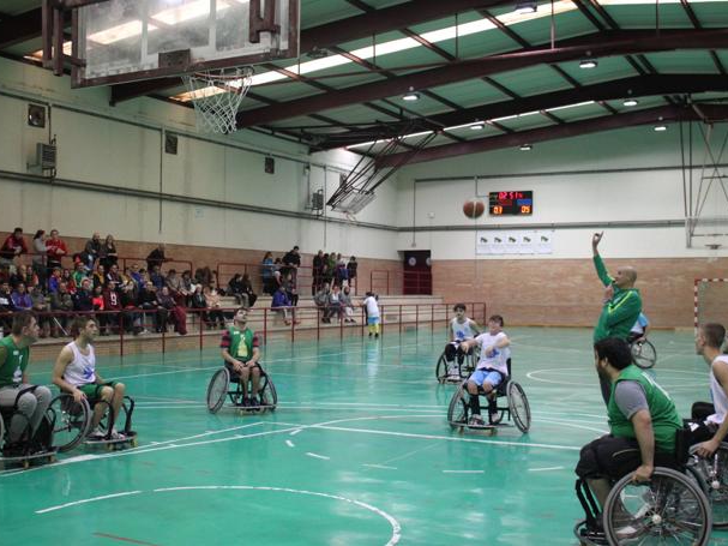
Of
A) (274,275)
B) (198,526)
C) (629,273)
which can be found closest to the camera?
(198,526)

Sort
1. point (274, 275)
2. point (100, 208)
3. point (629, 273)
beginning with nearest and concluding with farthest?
point (629, 273), point (100, 208), point (274, 275)

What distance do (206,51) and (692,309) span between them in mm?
27437

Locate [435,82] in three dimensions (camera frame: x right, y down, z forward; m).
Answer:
(2.09, -5.55, 22.94)

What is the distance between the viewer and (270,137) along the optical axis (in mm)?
29476

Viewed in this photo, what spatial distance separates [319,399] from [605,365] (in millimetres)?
7616

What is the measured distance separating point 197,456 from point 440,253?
29680mm

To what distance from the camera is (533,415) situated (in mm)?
10814

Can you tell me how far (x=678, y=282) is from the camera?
106ft

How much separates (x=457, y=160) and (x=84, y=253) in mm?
20670

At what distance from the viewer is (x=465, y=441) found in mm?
9037

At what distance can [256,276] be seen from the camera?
28.4 meters

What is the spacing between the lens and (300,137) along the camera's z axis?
1189 inches

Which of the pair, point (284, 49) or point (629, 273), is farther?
point (284, 49)

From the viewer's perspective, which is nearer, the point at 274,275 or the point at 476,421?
the point at 476,421

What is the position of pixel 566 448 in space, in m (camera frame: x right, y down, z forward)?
(2.22, 1.92, 8.68)

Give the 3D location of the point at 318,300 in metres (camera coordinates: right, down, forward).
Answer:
(-1.64, 0.99, 28.20)

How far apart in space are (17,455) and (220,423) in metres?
3.01

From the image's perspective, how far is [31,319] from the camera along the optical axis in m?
7.46

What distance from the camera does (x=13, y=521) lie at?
5.76m

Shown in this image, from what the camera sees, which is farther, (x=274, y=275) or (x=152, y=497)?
(x=274, y=275)

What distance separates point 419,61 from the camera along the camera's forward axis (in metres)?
23.2

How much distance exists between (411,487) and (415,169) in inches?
1241
